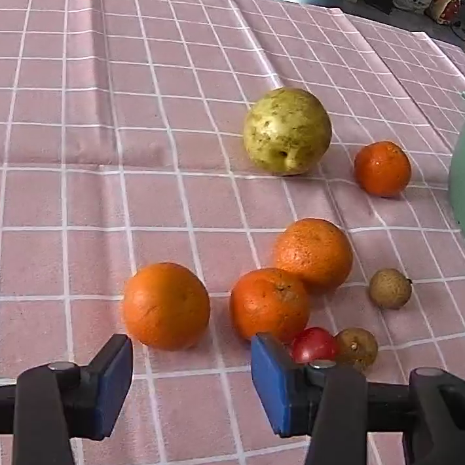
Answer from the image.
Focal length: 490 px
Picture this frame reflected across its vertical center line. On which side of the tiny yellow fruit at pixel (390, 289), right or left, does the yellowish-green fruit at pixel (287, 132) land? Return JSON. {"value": "right"}
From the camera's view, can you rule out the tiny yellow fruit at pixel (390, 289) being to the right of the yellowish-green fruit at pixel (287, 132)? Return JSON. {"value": "no"}
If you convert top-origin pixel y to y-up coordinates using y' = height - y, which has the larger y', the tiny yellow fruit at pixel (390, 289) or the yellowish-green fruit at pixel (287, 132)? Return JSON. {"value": "the yellowish-green fruit"}
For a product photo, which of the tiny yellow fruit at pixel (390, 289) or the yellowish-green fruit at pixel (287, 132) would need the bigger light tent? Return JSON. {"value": "the yellowish-green fruit"}
